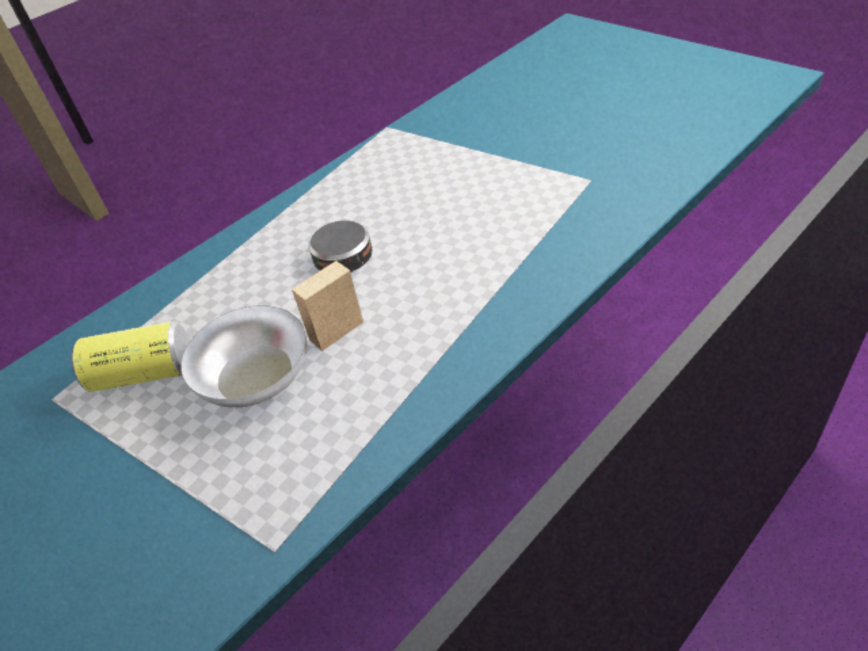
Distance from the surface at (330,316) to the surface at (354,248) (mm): 137
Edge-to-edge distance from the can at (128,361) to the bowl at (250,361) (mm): 8
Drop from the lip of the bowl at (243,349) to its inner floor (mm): 43
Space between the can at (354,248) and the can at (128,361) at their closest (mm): 195
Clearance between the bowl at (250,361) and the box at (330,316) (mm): 6
